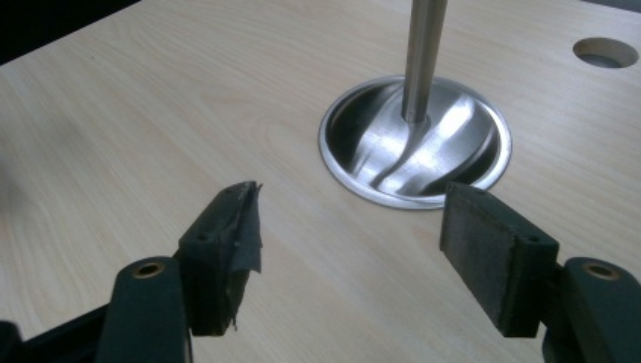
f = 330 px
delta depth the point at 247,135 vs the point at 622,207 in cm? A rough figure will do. 8
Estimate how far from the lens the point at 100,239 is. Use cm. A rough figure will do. 24
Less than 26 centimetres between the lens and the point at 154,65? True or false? False
